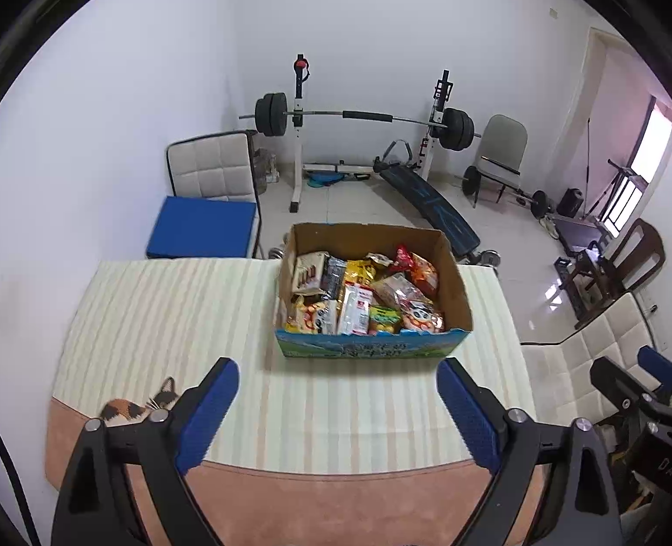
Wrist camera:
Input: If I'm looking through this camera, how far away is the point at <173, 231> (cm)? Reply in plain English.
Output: About 96.0 cm from the camera.
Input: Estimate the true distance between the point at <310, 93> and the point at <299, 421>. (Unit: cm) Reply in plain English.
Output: That's roughly 219.3 cm.
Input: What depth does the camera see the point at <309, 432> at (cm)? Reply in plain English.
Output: The depth is 41.2 cm.
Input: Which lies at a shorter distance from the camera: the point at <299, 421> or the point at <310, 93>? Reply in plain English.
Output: The point at <299, 421>, by the look of it.
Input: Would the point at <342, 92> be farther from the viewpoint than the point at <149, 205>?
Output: yes
